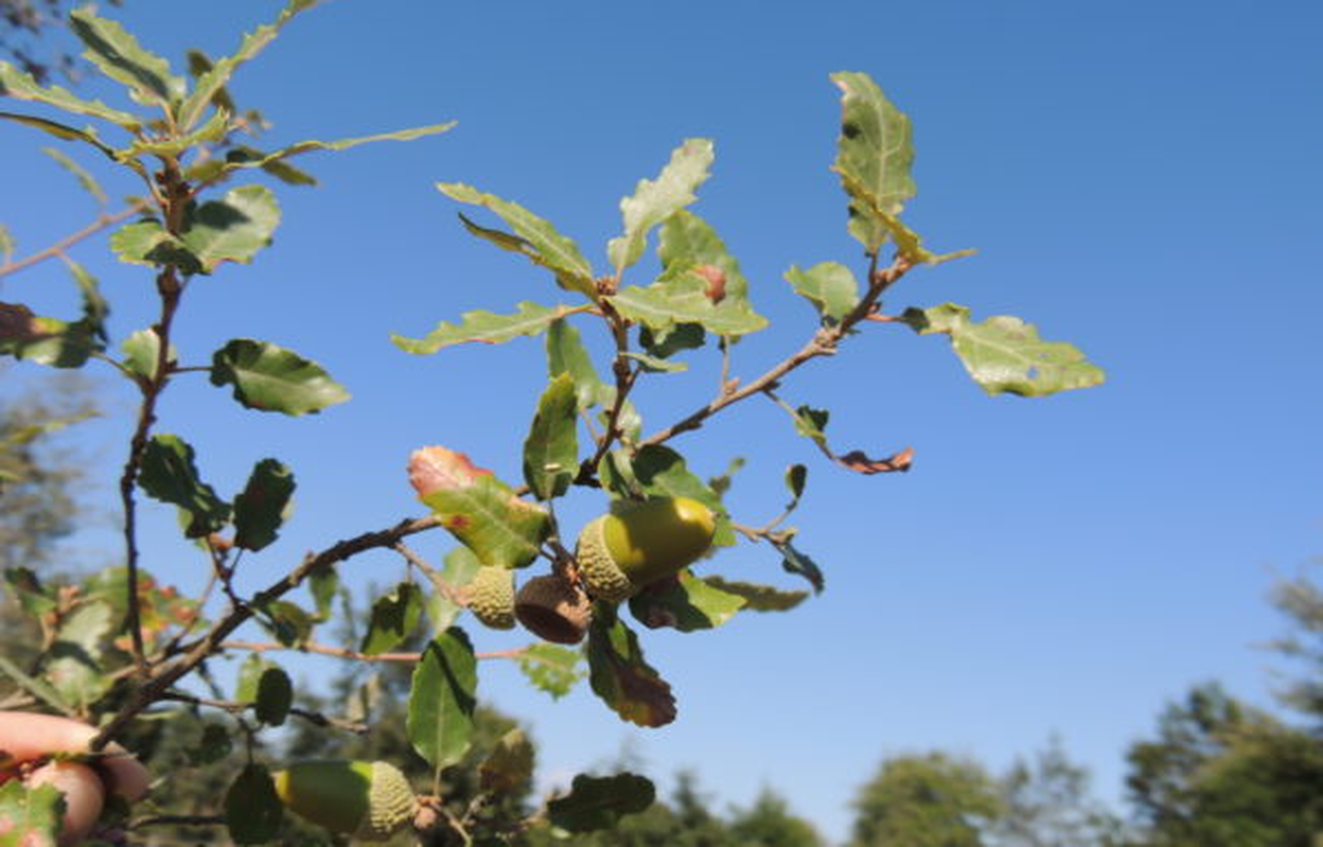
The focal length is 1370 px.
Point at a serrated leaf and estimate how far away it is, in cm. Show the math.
Location: (1008, 354)
Edge pixels: (905, 314), (1096, 384)
Span in pixels = sqrt((1096 - 905)^2 + (384 - 314)^2) = 203 px
Real span ≈ 3.9 cm
Depth = focal length * real span / span in pixels = 1370 * 3.9 / 203 = 26.3 cm
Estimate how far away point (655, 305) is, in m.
0.25
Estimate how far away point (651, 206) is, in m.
0.28
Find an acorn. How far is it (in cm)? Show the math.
Location: (349, 797)
Edge pixels: (276, 784), (417, 808)
Span in pixels = sqrt((417 - 276)^2 + (808 - 784)^2) = 143 px
Real span ≈ 3.1 cm
Depth = focal length * real span / span in pixels = 1370 * 3.1 / 143 = 29.7 cm
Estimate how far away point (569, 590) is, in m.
0.26
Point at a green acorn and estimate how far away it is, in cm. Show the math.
Location: (642, 545)
Edge pixels: (581, 574), (713, 515)
Span in pixels = sqrt((713 - 581)^2 + (574 - 515)^2) = 145 px
Real span ≈ 2.7 cm
Depth = focal length * real span / span in pixels = 1370 * 2.7 / 145 = 25.5 cm
